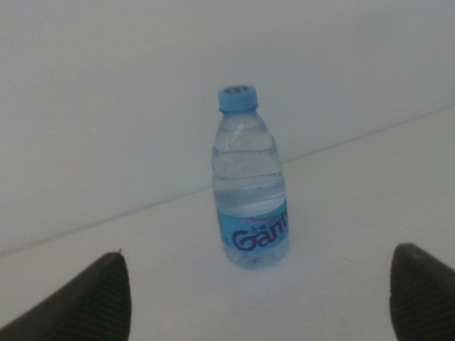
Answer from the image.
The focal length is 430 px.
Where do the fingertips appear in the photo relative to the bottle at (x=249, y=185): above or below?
below
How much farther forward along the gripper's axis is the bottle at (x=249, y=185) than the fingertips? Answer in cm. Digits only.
23
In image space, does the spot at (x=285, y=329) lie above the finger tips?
no
